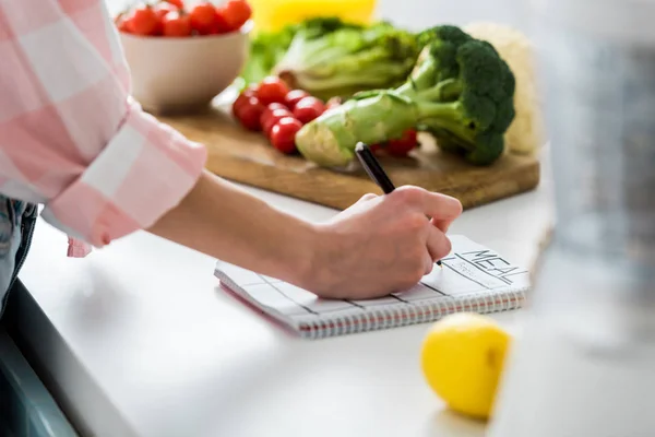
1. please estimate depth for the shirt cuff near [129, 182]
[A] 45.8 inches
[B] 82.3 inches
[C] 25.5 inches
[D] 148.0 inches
A
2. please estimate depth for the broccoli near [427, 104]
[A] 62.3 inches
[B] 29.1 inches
A
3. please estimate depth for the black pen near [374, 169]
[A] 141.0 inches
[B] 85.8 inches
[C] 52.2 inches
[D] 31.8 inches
C
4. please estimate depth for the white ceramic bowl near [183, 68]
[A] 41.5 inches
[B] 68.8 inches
B
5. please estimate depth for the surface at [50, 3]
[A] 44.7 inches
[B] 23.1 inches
A
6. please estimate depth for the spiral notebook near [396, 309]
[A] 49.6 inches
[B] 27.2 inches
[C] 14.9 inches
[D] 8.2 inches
A
